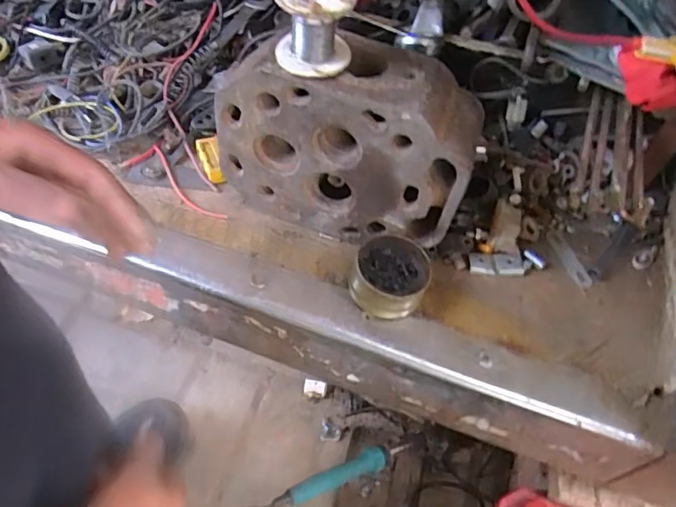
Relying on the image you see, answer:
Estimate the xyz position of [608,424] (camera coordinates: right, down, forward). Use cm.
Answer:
(20.7, 13.0, 41.0)

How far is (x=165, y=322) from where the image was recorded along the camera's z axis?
77.0 cm

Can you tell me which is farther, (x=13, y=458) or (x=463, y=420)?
(x=463, y=420)

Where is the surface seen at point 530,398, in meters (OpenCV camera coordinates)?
(0.151, 0.114, 0.417)

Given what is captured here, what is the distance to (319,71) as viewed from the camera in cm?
37.2

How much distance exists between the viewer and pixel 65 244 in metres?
0.475

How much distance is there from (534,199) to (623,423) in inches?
8.24

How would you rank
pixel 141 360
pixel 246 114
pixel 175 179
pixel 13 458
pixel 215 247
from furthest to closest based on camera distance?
1. pixel 141 360
2. pixel 175 179
3. pixel 215 247
4. pixel 246 114
5. pixel 13 458

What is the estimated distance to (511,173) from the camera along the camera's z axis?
1.654ft

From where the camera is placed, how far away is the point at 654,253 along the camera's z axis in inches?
19.40

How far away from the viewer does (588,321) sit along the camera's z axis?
1.484 ft

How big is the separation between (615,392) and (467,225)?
0.587 feet

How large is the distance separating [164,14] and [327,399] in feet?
1.757

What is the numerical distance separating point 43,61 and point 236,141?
1.054ft

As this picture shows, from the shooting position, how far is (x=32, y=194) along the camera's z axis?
0.841 feet

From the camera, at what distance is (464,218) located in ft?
1.576

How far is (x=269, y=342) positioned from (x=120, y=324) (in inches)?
14.68

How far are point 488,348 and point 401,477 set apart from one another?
30.0 cm

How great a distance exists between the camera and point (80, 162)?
0.287m

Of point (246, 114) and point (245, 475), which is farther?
point (245, 475)

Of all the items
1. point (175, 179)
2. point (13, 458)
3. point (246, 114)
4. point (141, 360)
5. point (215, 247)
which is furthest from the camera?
point (141, 360)

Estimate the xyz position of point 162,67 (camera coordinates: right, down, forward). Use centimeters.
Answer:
(-19.6, -20.8, 56.6)

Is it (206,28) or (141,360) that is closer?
(206,28)
